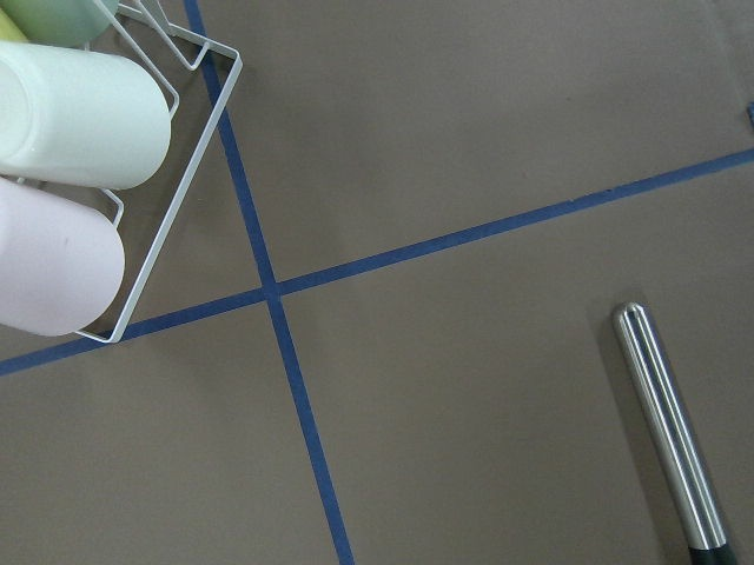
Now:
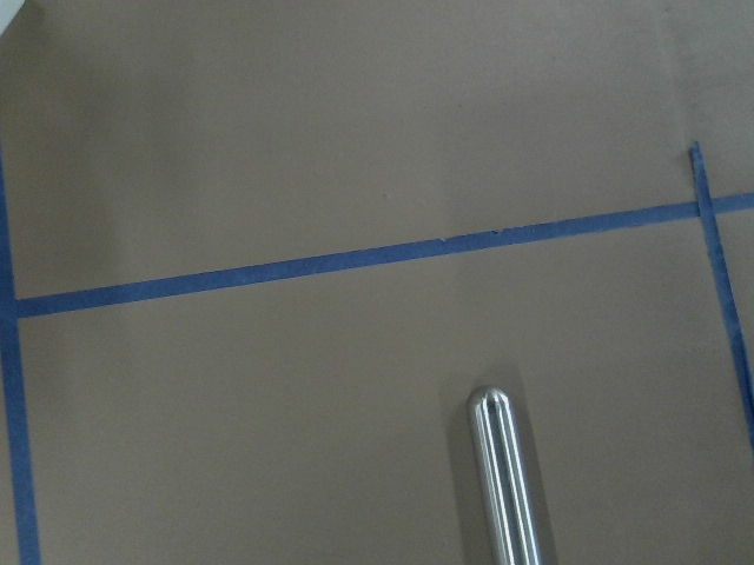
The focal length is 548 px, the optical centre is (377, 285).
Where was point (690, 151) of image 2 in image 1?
[748, 109]
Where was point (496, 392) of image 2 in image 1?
[633, 305]
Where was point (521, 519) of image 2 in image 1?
[666, 394]
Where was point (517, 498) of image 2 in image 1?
[659, 381]
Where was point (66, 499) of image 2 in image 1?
[334, 420]
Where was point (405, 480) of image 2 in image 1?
[571, 381]
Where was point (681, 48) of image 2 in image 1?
[729, 30]
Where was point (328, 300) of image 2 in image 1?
[494, 256]
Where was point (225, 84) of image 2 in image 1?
[395, 107]
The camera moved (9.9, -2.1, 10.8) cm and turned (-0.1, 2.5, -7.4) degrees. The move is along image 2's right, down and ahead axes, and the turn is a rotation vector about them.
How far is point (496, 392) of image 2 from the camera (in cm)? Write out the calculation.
Same point in image 1: (633, 305)
Lens distortion: small
With the camera's turn undone = (633, 305) rotated by (0.1, -2.5, 7.4) degrees = (600, 334)
Disparity in x = 600 - 496 = 104 px
Pixels from centre = 600 - 377 = 223 px
Depth = (focal length * move right - pixels from centre * move ahead) / disparity = (548 * 9.9 - 223 * 10.8) / 104 = (5425.2 - 2408.4) / 104 = 3016.8 / 104 = 29.0 cm
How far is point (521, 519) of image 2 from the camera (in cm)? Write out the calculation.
Same point in image 1: (666, 394)
Lens distortion: small
With the camera's turn undone = (666, 394) rotated by (0.1, -2.5, 7.4) degrees = (620, 425)
Disparity in x = 620 - 521 = 99 px
Pixels from centre = 620 - 377 = 243 px
Depth = (focal length * move right - pixels from centre * move ahead) / disparity = (548 * 9.9 - 243 * 10.8) / 99 = (5425.2 - 2624.4) / 99 = 2800.8 / 99 = 28.3 cm
